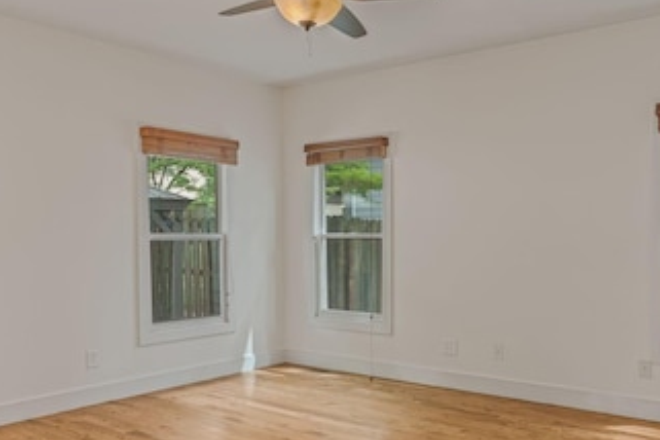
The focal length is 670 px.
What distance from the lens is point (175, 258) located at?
575 centimetres

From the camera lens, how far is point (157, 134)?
18.0ft

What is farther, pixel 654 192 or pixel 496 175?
pixel 496 175

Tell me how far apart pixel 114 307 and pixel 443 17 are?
326 cm

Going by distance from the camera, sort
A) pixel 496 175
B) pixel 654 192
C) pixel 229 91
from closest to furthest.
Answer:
pixel 654 192
pixel 496 175
pixel 229 91

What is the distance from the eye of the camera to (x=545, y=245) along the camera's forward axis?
4.86 meters

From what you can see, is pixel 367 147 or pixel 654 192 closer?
pixel 654 192

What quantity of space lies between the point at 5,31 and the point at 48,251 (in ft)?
4.93

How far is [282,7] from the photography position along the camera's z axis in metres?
3.24

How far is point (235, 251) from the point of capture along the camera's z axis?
616 centimetres

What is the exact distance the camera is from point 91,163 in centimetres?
515

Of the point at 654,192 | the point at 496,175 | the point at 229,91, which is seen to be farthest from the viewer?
the point at 229,91

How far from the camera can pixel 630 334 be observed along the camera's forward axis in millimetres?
4436

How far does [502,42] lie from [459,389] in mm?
2751

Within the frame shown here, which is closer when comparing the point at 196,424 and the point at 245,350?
the point at 196,424

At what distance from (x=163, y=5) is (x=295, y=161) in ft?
7.94

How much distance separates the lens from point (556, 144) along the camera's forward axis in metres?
4.83

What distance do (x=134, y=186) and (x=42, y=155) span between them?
75 centimetres

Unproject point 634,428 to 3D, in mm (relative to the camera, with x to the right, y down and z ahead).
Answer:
(1977, 1354, 4132)

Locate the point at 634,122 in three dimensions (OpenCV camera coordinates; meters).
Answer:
(2.10, -0.67, 4.46)

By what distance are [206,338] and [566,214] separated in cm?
322

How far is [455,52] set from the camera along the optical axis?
5.32 m

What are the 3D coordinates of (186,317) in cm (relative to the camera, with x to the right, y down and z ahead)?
(-122, 85, 582)
